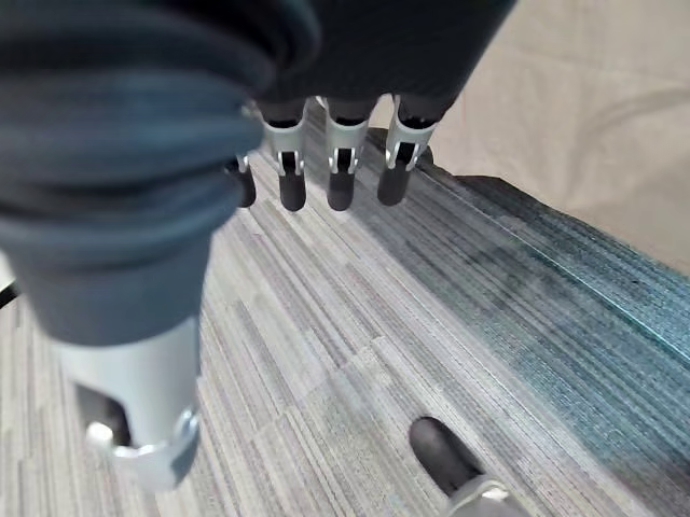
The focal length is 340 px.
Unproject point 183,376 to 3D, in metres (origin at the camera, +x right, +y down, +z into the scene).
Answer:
(-0.034, 0.022, 0.076)

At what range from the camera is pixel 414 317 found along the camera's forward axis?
59.2 cm

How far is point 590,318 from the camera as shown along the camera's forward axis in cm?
50.6

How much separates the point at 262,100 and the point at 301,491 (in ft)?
1.885

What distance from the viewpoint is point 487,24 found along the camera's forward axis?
0.216ft

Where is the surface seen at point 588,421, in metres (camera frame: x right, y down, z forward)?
(0.335, 0.192, 0.452)

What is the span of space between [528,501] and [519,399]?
12.6 centimetres

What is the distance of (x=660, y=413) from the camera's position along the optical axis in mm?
432

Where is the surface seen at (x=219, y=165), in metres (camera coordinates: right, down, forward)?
(-0.022, -0.021, 0.064)

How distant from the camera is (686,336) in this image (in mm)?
457

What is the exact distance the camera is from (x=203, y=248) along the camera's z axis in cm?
6.7

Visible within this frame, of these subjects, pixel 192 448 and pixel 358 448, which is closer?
pixel 192 448

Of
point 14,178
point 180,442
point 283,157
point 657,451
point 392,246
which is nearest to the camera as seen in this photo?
point 14,178

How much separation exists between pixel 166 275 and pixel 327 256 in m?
0.651

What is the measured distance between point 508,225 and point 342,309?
339 millimetres

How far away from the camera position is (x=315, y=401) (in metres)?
0.576

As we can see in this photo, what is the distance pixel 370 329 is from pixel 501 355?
21.4 cm

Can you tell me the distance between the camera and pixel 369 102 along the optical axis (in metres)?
0.118

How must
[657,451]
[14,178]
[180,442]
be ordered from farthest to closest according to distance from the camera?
[657,451]
[180,442]
[14,178]

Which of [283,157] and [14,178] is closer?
[14,178]

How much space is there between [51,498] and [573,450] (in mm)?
927

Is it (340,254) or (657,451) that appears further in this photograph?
(340,254)

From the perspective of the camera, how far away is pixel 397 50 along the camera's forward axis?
66 mm
